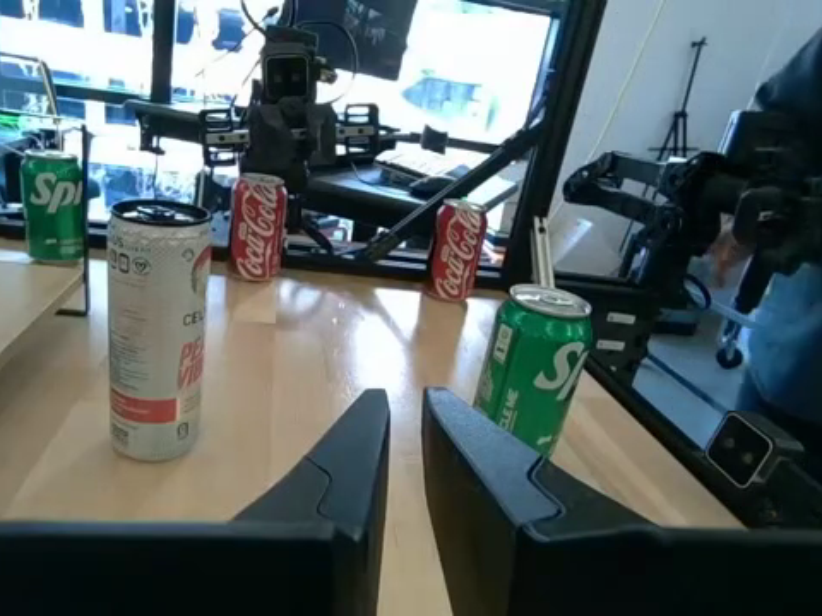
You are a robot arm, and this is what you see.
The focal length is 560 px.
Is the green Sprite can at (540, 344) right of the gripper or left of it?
right

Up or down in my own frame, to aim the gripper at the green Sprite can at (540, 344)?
down

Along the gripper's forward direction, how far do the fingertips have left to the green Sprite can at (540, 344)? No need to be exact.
roughly 9 inches

